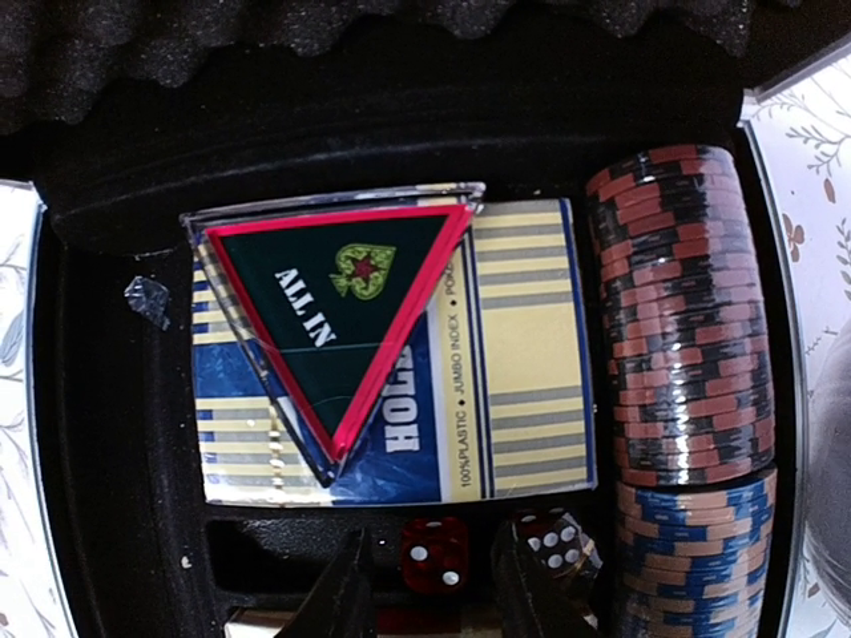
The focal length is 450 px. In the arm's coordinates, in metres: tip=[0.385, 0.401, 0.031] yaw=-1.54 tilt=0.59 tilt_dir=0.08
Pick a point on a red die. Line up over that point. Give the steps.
Red die: at (435, 544)
Going straight down, the gripper lands at: (433, 549)
Offset right in the picture ≈ 0.000 m
Offset up in the picture ≈ 0.001 m
Picture right, in the arm's axes = (cos(yaw), sin(yaw)) = (cos(-1.54), sin(-1.54)) = (0.031, -1.000)
Picture up, in the arm's axes = (-sin(yaw), cos(yaw)) = (1.000, 0.031)
Move = offset right * picture right + offset up * picture up = 0.000 * (0.031, -1.000) + 0.001 * (1.000, 0.031) = (0.001, 0.000) m
Goal = tip + move = (0.385, 0.401) + (0.001, 0.000) = (0.386, 0.401) m
Length of the move = sqrt(0.001^2 + 0.000^2) = 0.001 m
Lined up to begin with (within 0.02 m)? 0.001 < 0.02, so yes
